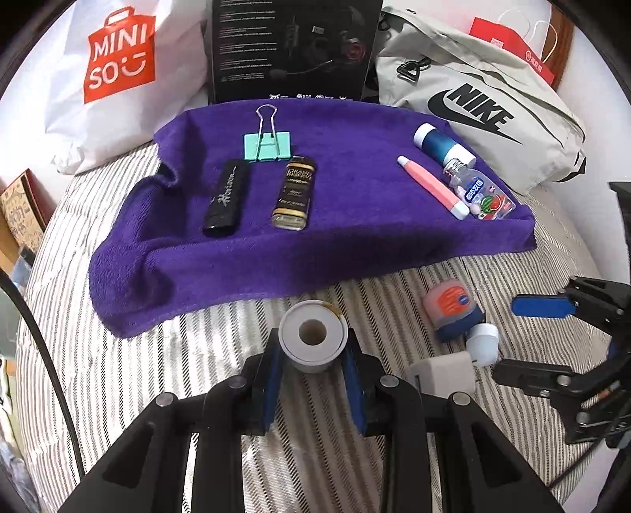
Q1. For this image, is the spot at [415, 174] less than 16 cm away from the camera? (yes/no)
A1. No

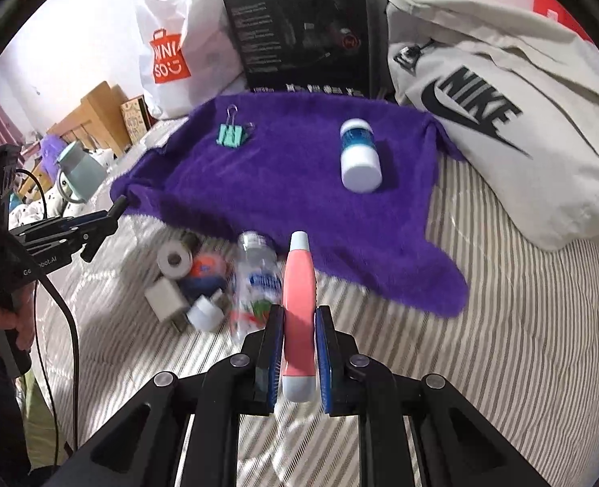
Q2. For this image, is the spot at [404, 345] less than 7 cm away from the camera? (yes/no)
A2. No

